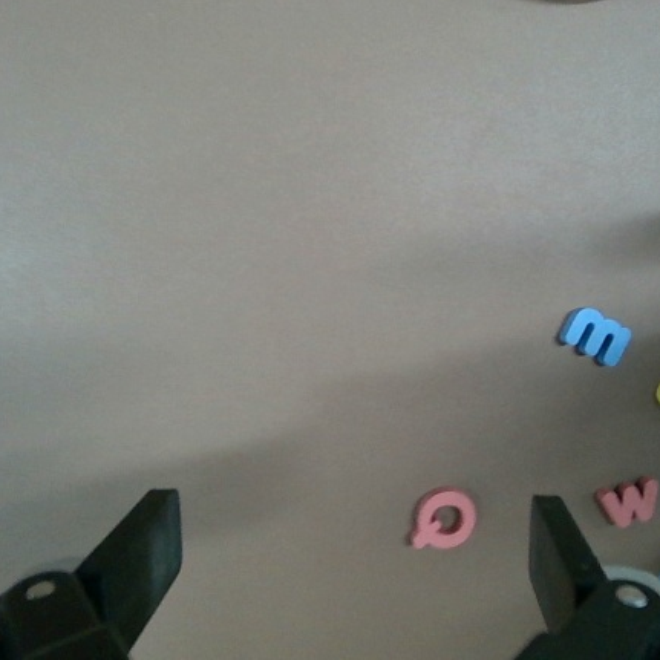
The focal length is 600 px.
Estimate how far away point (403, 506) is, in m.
0.329
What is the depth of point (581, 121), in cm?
33.1
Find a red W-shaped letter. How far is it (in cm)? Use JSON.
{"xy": [625, 503], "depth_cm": 34.7}
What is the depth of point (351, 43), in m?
0.304
